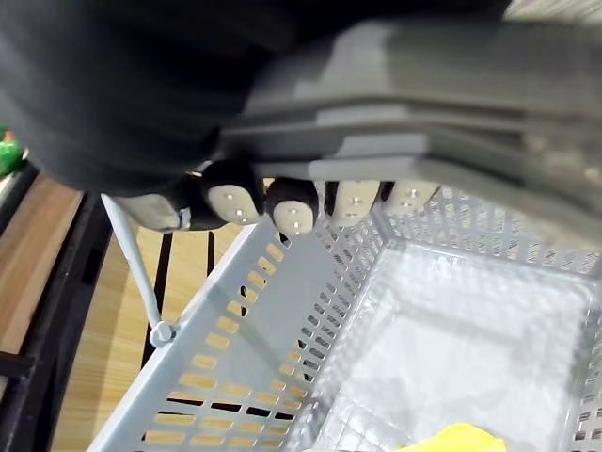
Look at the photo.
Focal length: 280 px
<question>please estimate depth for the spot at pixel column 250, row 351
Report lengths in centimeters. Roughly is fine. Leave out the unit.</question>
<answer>22</answer>
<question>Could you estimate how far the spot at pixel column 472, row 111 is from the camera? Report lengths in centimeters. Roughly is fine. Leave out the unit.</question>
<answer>5</answer>
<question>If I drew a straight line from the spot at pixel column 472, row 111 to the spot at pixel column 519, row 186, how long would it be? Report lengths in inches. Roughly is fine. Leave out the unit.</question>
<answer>1</answer>
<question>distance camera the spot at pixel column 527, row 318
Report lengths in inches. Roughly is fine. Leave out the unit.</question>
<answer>10</answer>
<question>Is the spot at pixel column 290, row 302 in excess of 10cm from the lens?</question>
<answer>yes</answer>
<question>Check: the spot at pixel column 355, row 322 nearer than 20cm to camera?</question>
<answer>no</answer>
